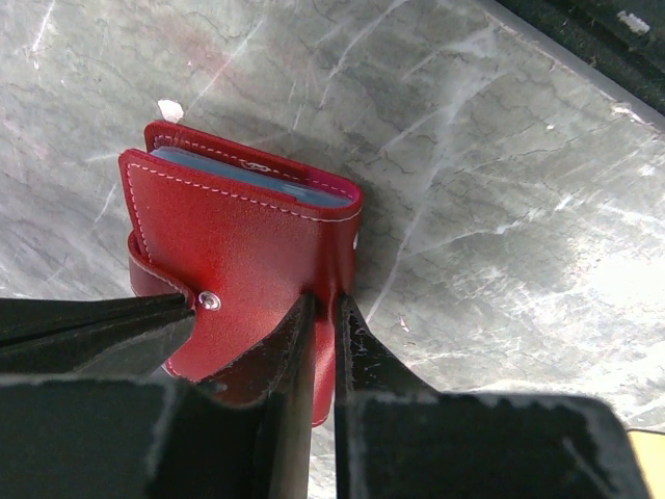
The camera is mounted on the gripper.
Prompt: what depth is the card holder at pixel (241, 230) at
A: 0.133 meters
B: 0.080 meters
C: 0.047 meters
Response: A

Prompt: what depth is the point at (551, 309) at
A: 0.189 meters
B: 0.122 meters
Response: B

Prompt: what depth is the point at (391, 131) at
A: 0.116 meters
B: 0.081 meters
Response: A

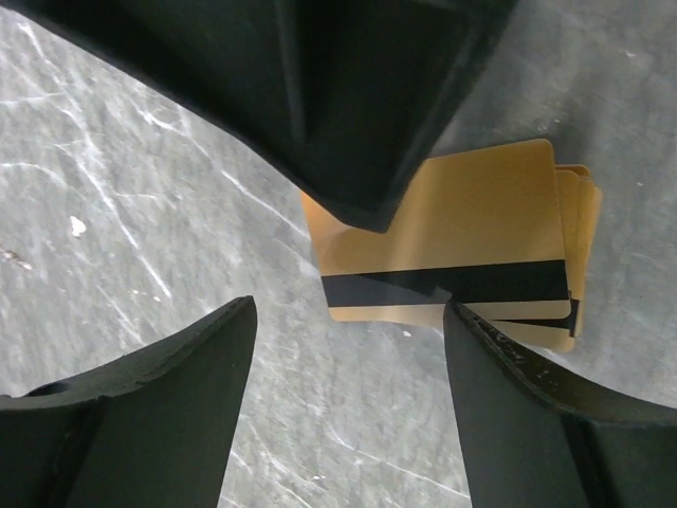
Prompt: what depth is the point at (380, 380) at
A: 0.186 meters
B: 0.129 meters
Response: A

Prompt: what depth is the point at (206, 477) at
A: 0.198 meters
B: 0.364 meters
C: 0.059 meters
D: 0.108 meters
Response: D

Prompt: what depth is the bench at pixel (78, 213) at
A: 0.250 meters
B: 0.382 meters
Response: A

